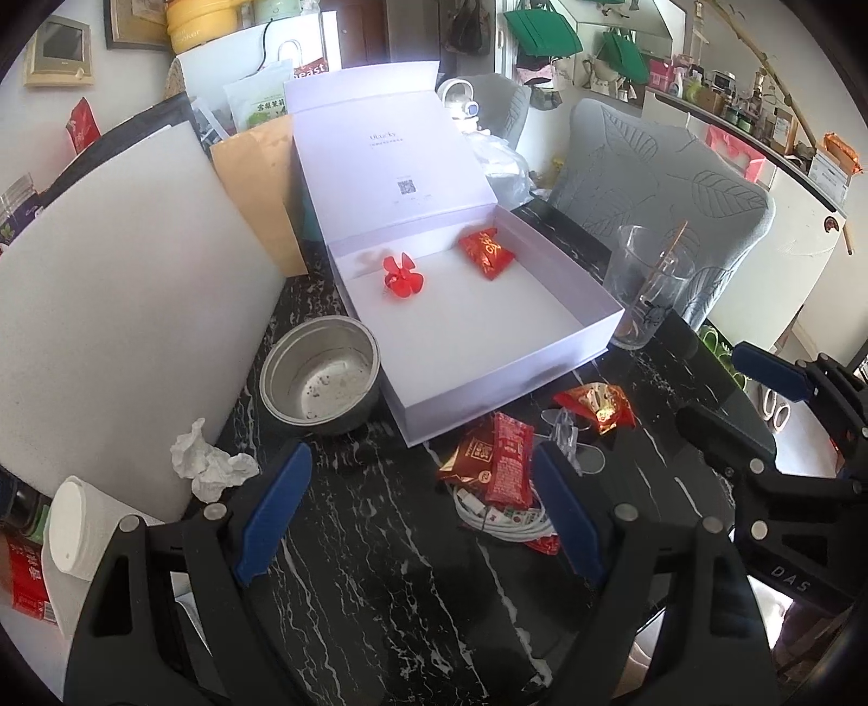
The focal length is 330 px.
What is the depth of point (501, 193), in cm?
43.1
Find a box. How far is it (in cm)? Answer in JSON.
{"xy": [478, 326], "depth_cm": 33.2}
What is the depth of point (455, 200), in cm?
37.9
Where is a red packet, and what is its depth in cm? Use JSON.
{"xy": [486, 251], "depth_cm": 37.1}
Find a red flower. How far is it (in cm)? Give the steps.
Pixel: (403, 276)
Edge pixels: (384, 279), (419, 273)
Span in the image = √((419 − 384)² + (279 − 273)²) = 36 px
Actual span ≈ 3.9 cm
Depth = focal length × actual span / span in the image = 330 × 3.9 / 36 = 35.8 cm
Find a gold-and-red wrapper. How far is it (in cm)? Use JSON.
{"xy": [600, 405], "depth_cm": 24.0}
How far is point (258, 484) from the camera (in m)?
0.08
